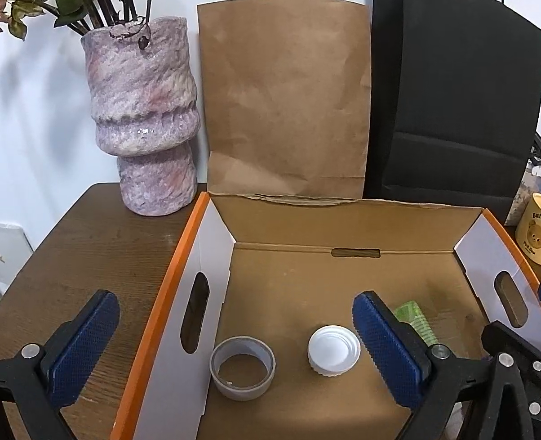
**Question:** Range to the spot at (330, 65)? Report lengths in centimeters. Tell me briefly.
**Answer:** The spot at (330, 65) sits 26.7 cm from the camera.

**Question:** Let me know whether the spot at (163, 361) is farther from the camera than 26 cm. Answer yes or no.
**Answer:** no

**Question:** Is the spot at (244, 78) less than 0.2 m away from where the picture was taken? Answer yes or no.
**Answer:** no

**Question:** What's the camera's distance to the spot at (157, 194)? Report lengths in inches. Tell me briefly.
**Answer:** The spot at (157, 194) appears at a camera distance of 12.4 in.

